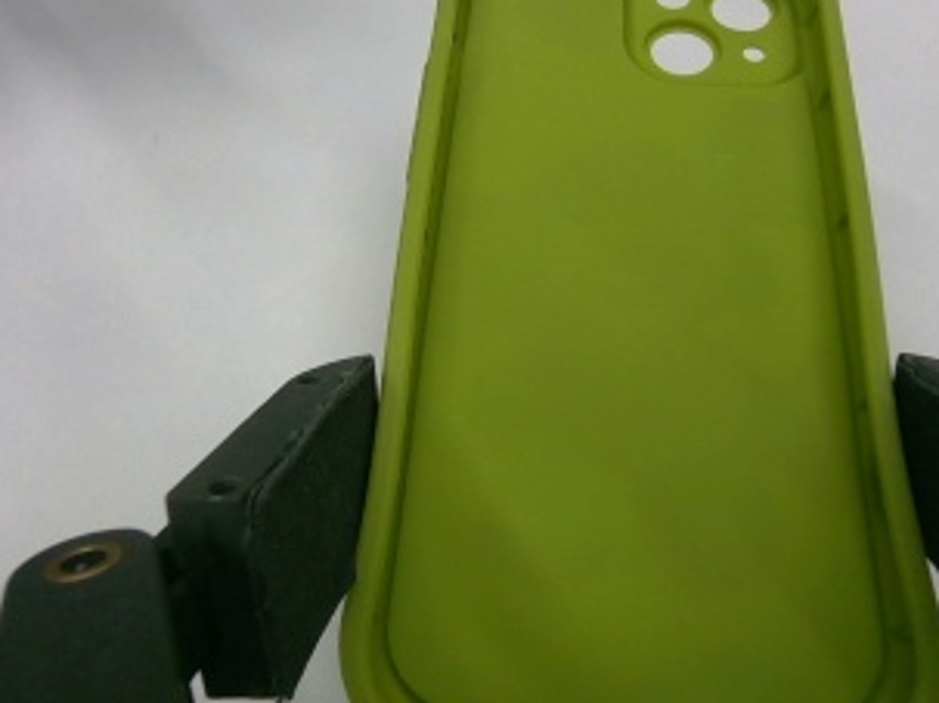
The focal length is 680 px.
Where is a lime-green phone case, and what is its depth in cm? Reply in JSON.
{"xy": [643, 555], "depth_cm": 8.1}
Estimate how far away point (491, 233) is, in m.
0.098
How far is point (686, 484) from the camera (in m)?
0.084
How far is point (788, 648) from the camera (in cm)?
7.7
